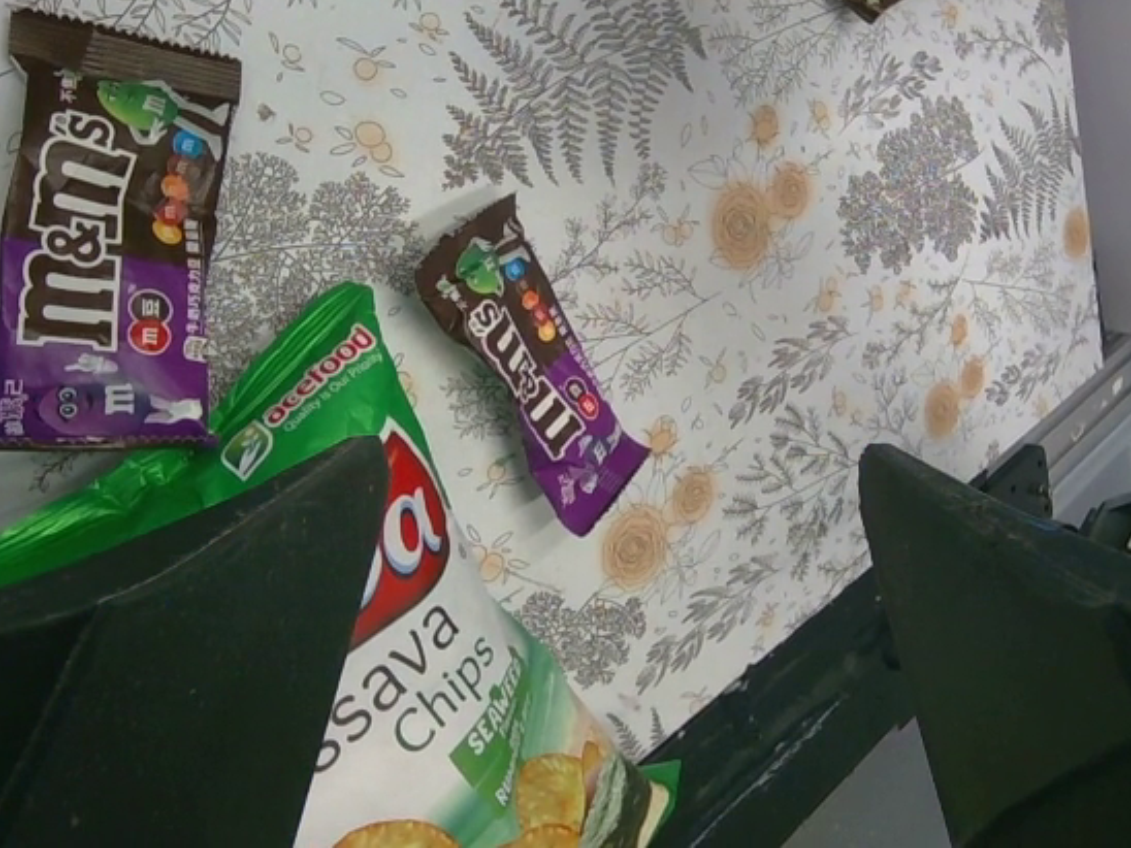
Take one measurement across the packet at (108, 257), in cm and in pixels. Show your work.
Physical size ~ 12.9 cm
Edge pixels: (94, 447), (126, 35)
Apparent size = sqrt((126 - 94)**2 + (447 - 35)**2) = 413 px
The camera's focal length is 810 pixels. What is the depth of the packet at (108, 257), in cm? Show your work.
Depth = focal length * physical size / apparent size = 810 * 12.9 / 413 = 25.3 cm
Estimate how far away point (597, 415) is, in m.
0.354
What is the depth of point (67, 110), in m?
0.235
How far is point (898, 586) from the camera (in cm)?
12.9
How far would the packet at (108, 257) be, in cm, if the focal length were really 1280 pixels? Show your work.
Depth = focal length * physical size / apparent size = 1280 * 12.9 / 413 = 40.0 cm
